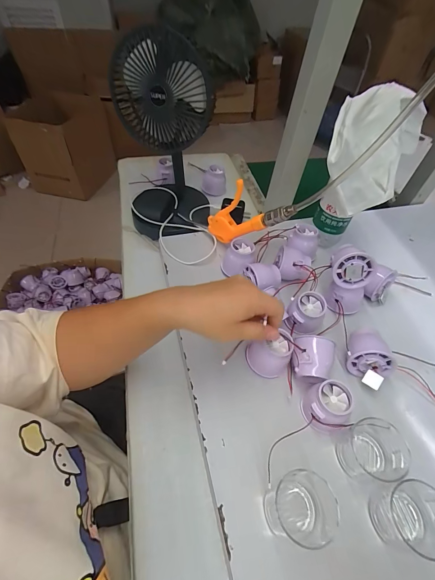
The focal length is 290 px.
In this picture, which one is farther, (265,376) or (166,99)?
(166,99)

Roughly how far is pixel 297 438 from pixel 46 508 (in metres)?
0.264

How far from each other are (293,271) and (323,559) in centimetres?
35.0

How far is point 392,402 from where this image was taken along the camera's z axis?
14.55 inches

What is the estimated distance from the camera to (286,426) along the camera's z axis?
35.7 cm

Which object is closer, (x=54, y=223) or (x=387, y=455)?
(x=387, y=455)

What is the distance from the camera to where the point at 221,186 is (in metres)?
0.673

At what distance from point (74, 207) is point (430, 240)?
67.91 inches

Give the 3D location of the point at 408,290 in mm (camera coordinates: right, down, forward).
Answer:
(326, 1, 495)

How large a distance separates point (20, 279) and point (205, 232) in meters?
0.799

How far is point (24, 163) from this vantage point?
153.1cm

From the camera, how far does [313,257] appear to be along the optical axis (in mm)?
523

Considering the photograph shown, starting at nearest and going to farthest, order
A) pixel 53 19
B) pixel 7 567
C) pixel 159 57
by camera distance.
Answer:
pixel 7 567 < pixel 159 57 < pixel 53 19

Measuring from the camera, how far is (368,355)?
372 mm

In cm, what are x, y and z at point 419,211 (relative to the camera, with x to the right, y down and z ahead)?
(45.2, -17.5, 64.9)

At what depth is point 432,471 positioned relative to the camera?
33.4cm

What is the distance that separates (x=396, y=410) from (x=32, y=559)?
0.395m

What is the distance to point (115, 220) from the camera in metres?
1.783

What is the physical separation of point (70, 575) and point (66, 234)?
1840mm

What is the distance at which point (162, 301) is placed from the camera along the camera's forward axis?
0.996ft

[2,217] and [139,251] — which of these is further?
[2,217]

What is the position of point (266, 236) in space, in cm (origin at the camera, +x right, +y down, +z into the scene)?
(9.1, -9.8, 53.4)

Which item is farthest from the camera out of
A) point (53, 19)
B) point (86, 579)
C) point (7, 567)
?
point (53, 19)
